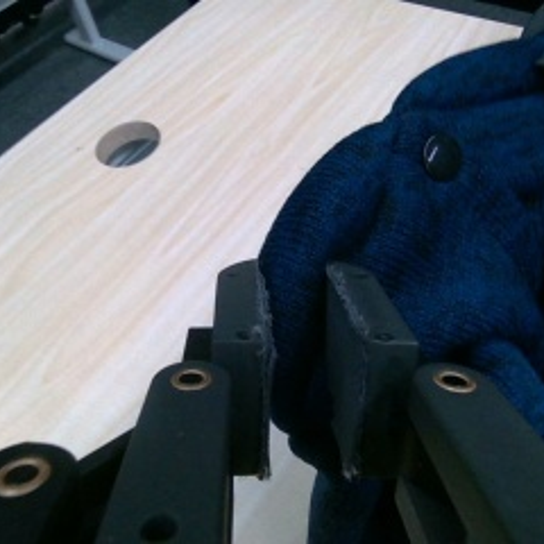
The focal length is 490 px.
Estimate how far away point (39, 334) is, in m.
0.283
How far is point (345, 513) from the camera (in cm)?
10.1
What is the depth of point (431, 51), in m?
0.377
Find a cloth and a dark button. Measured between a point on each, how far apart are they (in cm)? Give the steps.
Cloth: at (488, 245), depth ~ 11.0 cm
Dark button: at (440, 150), depth ~ 11.3 cm
Offset in the image plane ~ 2.4 cm
Depth offset = 11.3 - 11.0 = 0.3 cm
Total distance = sqrt(offset in the image plane**2 + depth offset**2) = sqrt(2.4**2 + 0.3**2) = 2.4 cm
